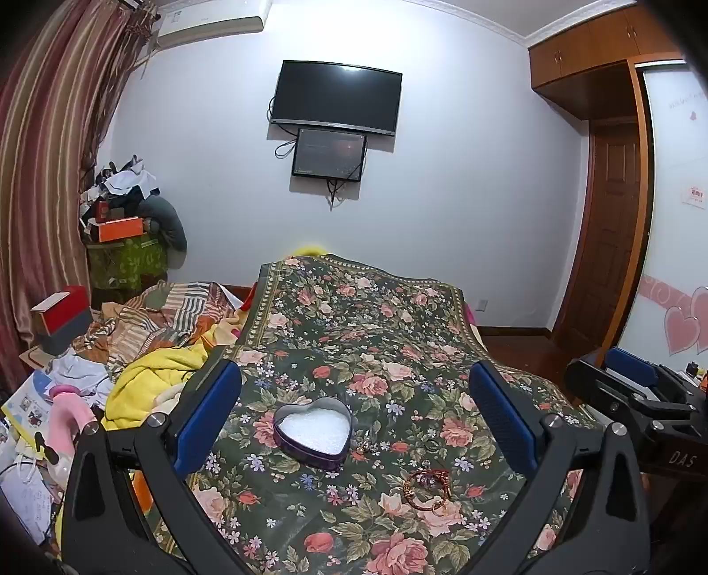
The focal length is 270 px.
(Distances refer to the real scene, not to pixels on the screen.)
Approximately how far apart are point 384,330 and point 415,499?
46.5 cm

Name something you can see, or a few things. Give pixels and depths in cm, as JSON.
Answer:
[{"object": "smaller screen", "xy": [329, 152], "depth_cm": 138.8}, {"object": "heart-shaped tin", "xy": [312, 432], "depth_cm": 29.3}, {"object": "yellow blanket", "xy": [150, 380], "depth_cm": 37.0}, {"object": "flowered cloth", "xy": [354, 318], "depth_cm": 76.2}, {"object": "dark television", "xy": [336, 97], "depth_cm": 128.7}]

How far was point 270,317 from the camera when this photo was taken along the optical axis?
2.193ft

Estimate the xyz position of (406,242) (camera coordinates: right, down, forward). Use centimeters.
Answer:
(31.9, -26.8, 167.3)

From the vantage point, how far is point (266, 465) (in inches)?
9.78

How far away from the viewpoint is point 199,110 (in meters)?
1.257

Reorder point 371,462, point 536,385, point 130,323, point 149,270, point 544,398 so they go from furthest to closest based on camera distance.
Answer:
point 149,270 → point 130,323 → point 536,385 → point 544,398 → point 371,462

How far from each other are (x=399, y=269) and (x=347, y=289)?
0.885 meters

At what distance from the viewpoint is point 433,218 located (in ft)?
5.369

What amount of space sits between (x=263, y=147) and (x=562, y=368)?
2.569 metres

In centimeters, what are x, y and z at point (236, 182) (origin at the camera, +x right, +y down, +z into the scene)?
(-71.5, -61.5, 145.2)

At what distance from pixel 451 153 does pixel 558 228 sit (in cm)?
112.2

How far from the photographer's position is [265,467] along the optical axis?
24.5 cm

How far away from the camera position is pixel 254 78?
4.066 ft

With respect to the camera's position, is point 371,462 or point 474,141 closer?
point 371,462

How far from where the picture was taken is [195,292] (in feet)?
3.267

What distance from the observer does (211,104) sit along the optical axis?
125.5 centimetres

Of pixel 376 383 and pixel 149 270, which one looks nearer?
pixel 376 383
